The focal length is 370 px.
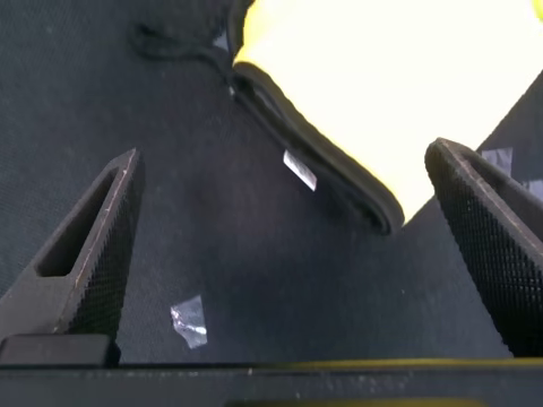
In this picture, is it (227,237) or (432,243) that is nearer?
(227,237)

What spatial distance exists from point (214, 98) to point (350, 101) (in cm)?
6.9

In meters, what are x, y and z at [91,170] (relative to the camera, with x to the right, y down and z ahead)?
(-0.091, -0.017, 0.175)

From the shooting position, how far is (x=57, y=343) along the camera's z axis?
0.061 metres

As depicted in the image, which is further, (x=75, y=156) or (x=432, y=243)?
(x=432, y=243)

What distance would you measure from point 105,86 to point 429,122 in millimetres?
163

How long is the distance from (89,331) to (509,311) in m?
0.097

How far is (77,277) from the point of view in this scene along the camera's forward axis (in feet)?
0.249

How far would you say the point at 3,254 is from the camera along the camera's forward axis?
6.43 inches

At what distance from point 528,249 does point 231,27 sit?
16.8 centimetres

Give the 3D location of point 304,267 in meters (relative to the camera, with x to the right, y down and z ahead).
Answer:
(0.018, 0.035, 0.205)

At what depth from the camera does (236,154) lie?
0.196m

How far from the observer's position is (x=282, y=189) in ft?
0.664

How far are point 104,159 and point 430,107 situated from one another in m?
0.165

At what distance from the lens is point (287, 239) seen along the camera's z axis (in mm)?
202

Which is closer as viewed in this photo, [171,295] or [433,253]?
[171,295]

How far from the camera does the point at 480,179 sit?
10.6cm

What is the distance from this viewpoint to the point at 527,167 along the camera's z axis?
0.249 metres

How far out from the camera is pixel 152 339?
0.182m

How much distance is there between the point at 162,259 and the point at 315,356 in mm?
100

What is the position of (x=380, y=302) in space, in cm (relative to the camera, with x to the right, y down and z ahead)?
(6.2, 5.7, 21.8)
